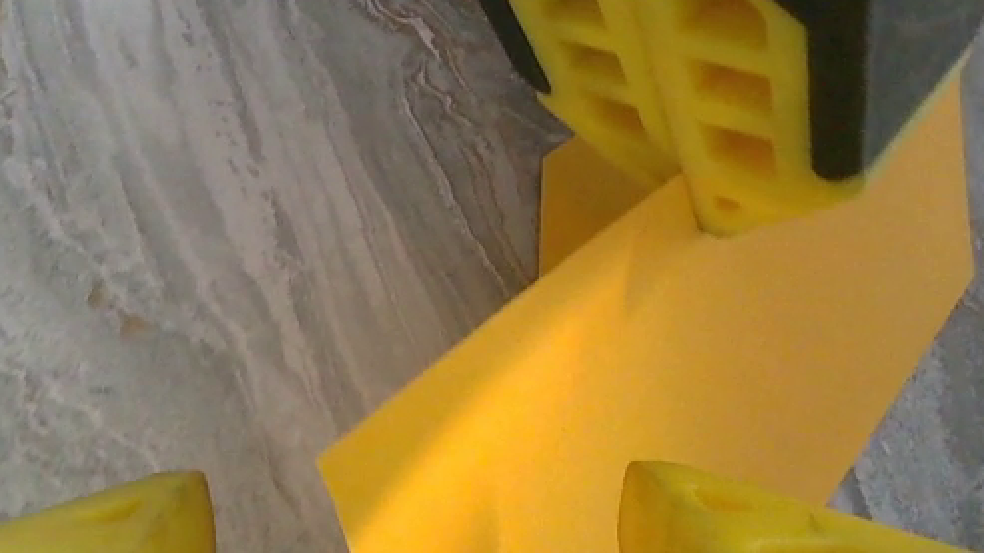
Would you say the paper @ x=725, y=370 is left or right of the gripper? right
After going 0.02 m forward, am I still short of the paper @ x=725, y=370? yes
